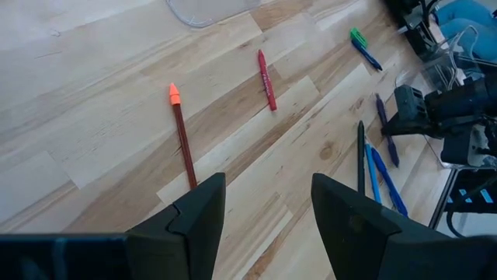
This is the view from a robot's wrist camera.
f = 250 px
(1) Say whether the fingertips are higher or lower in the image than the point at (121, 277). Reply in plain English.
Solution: In the image, the fingertips appear higher than the point at (121, 277).
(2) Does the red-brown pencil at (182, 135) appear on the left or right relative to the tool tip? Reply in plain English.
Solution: Looks like left.
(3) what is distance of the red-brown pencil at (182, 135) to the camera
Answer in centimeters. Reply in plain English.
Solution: Close to 27.4 cm.
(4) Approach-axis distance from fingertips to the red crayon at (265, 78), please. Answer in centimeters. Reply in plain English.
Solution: Roughly 25.7 cm ahead of the tips.
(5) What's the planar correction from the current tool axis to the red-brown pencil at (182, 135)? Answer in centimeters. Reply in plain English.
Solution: It's 8.4 cm to the left and 3.1 cm down in the gripper's frame.
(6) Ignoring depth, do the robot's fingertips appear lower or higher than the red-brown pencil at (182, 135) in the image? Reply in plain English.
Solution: The robot's fingertips are lower in the image.
